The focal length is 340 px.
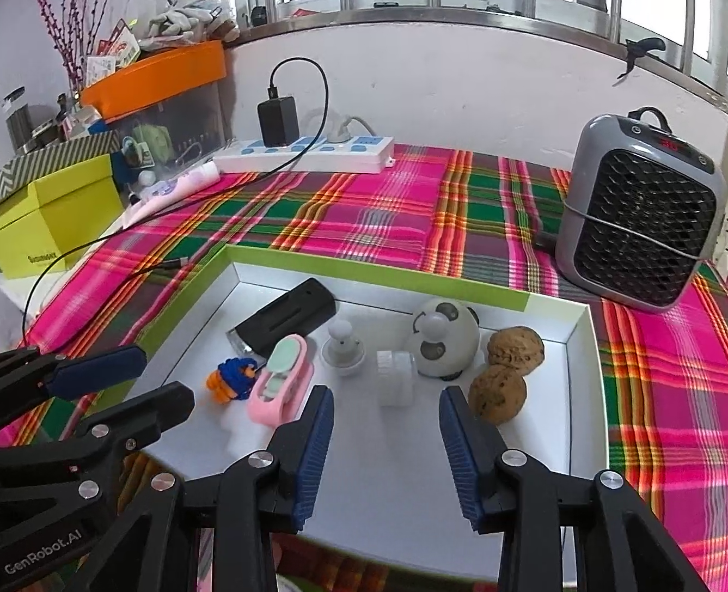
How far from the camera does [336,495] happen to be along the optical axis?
13.2cm

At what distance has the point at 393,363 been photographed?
0.496 ft

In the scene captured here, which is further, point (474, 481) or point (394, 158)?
point (394, 158)

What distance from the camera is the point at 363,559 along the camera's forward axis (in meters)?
0.109

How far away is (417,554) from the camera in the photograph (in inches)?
4.31

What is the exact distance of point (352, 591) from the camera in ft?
0.324

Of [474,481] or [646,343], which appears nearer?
[474,481]

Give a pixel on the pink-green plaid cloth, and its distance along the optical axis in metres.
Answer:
[375,207], 0.314 metres

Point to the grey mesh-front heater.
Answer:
[639,218]

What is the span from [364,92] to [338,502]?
542mm

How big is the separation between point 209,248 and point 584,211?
305mm

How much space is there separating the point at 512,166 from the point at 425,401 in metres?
0.362

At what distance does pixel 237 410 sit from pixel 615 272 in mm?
255

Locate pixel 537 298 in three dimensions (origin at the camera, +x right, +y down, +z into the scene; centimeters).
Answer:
(9.5, 0.1, 16.8)

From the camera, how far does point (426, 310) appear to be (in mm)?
180

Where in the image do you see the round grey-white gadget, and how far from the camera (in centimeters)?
[444, 338], 17.0 centimeters

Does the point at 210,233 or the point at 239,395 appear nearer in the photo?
the point at 239,395

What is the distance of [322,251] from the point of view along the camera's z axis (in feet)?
0.871

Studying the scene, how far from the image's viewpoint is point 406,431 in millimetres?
154

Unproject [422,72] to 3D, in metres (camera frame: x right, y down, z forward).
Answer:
(0.083, -0.341, 0.421)

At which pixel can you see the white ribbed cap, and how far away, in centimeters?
(395, 379), 14.8 centimeters
